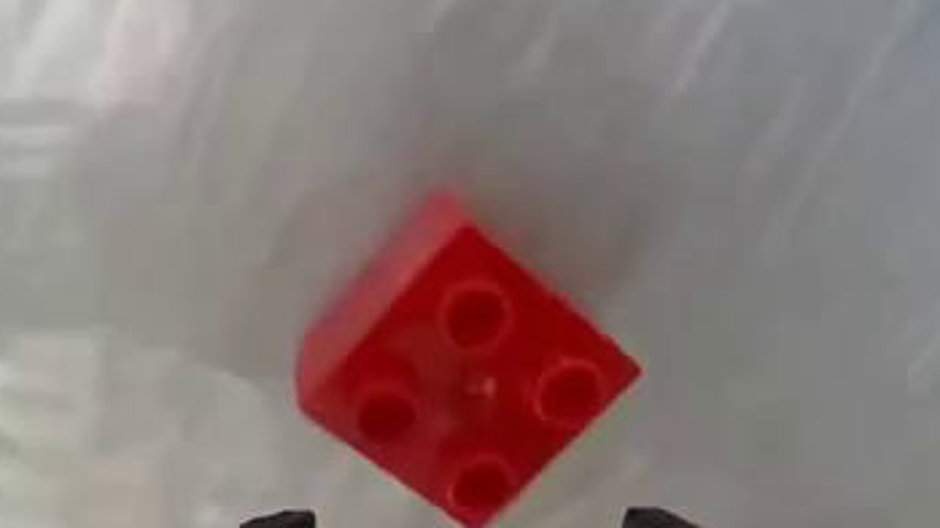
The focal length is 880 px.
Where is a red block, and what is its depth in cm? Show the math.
Position in the image: (459, 375)
Edge pixels: (355, 284), (551, 460)
Size in the image = √((551 - 355)² + (460 - 284)²) = 263 px
True size ≈ 3.5 cm
Distance from the camera = focal length × true size / size in the image = 880 × 3.5 / 263 = 11.7 cm
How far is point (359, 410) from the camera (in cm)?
11.0
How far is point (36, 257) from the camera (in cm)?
11.7
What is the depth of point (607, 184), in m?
0.120
